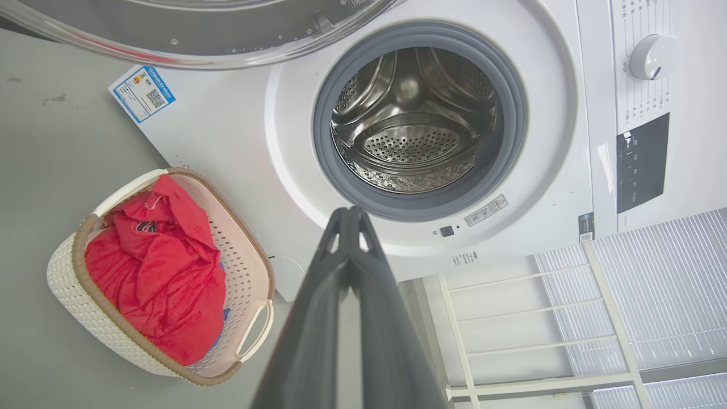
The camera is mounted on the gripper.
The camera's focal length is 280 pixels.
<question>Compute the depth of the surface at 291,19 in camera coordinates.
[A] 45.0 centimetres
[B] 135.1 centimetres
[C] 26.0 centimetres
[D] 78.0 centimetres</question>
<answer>[C] 26.0 centimetres</answer>
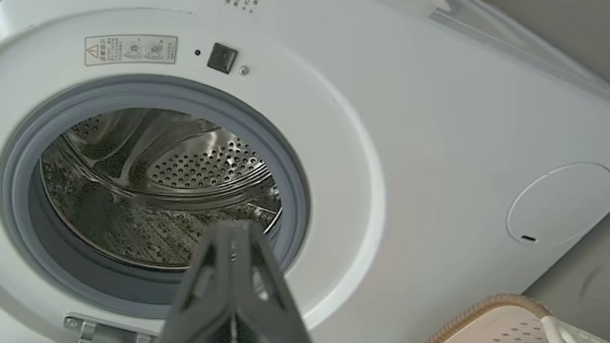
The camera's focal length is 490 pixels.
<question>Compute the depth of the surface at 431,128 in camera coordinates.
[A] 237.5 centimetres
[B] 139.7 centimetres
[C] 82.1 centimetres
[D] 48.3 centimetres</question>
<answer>[D] 48.3 centimetres</answer>
